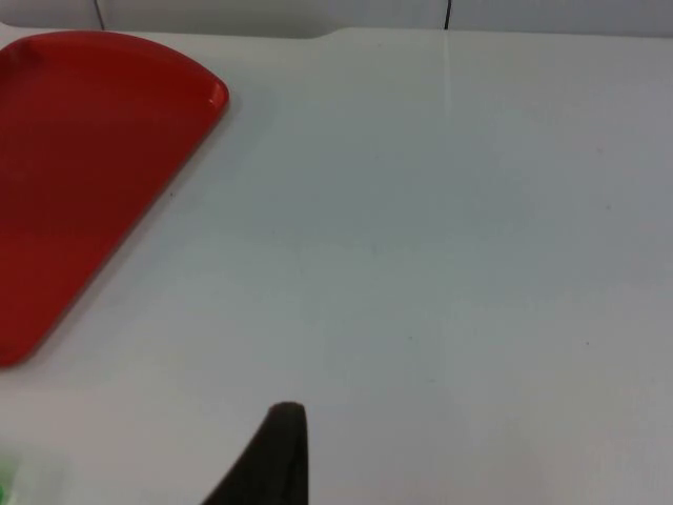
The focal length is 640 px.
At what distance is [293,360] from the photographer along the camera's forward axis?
445 mm

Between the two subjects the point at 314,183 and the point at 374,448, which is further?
the point at 314,183

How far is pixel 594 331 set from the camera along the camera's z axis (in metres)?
0.460

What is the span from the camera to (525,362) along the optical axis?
444mm

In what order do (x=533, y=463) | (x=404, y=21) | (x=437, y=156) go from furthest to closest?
(x=404, y=21), (x=437, y=156), (x=533, y=463)

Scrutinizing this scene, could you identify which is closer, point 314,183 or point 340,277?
point 340,277

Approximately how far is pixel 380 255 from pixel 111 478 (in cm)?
24.8

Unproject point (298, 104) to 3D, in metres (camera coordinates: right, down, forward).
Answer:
(-0.037, -0.164, 0.633)

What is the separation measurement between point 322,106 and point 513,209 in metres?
0.217

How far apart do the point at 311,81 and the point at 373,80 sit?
2.50 inches

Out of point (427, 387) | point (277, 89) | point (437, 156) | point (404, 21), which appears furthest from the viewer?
point (404, 21)

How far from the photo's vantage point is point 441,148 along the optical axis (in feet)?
1.936

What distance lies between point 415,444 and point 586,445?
0.349ft

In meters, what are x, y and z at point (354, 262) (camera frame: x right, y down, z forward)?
(0.016, -0.007, 0.503)

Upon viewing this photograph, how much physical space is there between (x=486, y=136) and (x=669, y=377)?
0.888 feet

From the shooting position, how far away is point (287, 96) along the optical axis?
0.642 metres

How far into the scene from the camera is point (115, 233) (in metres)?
0.518

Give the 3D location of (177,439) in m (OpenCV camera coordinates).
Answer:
(-0.100, 0.107, 0.409)

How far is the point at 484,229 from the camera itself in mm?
525

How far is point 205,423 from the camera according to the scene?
1.364 feet

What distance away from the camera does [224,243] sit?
51.5 centimetres

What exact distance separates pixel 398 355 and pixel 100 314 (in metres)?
0.219

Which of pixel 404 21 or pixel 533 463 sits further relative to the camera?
pixel 404 21
